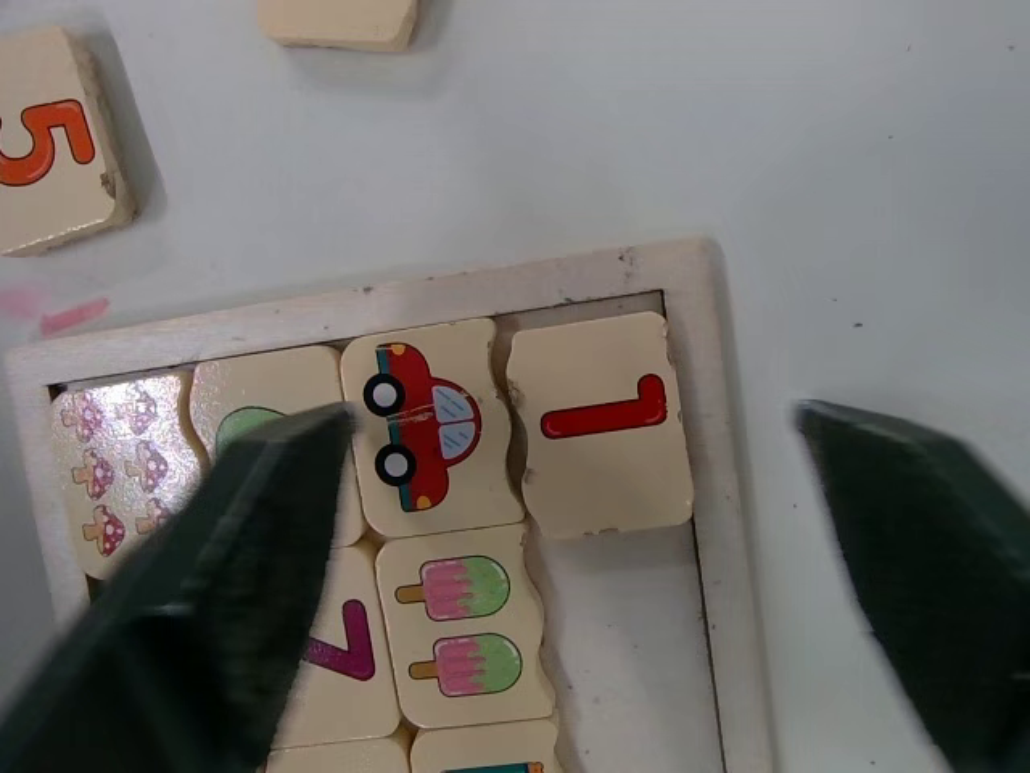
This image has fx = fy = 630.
I need to know whether the yellow picture tile is narrow enough for fingers that open to 39 millimeters. Is it? Write 1 for yes and 0 for no.
1
If the puzzle board at (652, 651) were slid to the yellow picture tile, which way would it move in the image, down or up?
up
